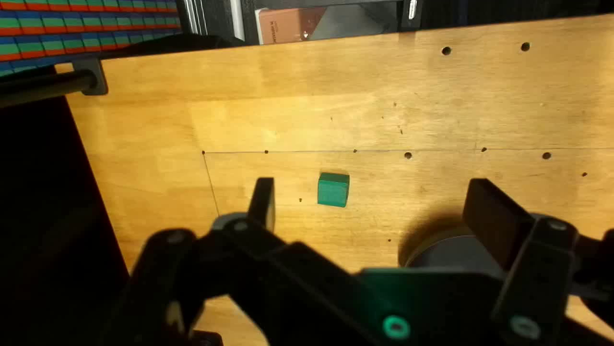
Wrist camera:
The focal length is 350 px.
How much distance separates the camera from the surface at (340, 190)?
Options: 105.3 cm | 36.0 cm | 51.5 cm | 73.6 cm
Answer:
51.5 cm
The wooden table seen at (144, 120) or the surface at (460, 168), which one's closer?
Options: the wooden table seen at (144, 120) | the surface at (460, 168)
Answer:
the surface at (460, 168)
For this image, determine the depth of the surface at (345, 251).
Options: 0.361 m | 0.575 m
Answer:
0.575 m
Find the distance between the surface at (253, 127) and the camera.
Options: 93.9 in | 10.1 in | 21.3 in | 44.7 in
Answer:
21.3 in
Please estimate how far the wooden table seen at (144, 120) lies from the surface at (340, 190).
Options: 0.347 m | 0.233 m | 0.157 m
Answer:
0.347 m
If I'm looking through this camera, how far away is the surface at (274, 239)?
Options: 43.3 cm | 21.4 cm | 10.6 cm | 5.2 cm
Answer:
10.6 cm
